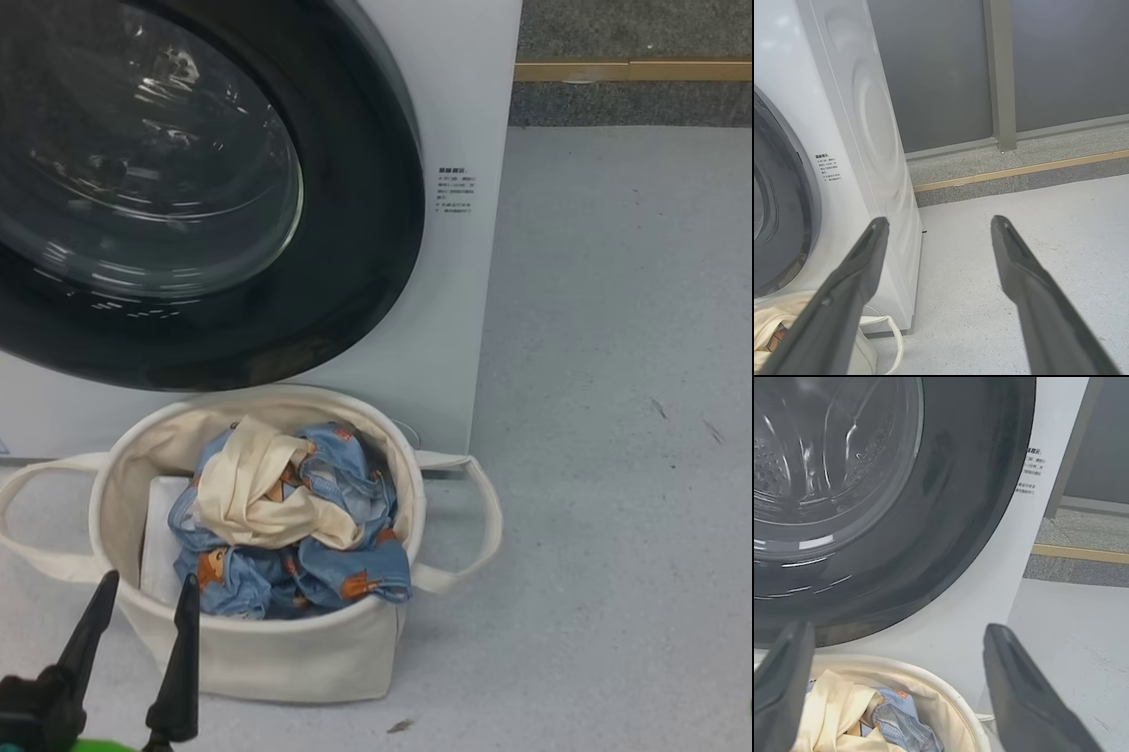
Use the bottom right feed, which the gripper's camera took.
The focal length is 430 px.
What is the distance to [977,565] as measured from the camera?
49.7 cm

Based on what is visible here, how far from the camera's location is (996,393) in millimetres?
380

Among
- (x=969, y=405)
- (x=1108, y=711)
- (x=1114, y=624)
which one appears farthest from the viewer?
(x=1114, y=624)

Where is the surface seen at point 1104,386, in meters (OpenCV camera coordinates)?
(0.494, -0.543, 1.345)

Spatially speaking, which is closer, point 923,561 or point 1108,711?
point 923,561

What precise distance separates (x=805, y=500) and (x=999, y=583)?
242mm

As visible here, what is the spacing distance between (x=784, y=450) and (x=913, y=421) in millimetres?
138

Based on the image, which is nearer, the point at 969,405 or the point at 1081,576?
the point at 969,405

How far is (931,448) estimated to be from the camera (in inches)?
16.16

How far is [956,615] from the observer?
0.53 meters

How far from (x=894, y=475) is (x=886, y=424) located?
0.05 metres

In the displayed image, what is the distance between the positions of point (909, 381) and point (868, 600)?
224mm

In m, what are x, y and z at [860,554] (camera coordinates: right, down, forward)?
(-0.088, -0.010, 0.457)

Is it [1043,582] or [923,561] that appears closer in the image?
[923,561]

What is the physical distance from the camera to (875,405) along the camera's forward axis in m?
0.40

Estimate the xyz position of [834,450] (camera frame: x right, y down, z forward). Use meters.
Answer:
(-0.108, -0.114, 0.425)

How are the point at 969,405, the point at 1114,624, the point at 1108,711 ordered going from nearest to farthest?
the point at 969,405, the point at 1108,711, the point at 1114,624

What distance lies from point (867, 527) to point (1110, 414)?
120.4 cm

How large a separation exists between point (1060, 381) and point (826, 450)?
23.4 centimetres

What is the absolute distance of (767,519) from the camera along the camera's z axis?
45.8 cm

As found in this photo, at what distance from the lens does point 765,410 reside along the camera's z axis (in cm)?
40.8

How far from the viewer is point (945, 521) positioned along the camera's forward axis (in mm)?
436

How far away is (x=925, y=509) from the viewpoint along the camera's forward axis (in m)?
0.43
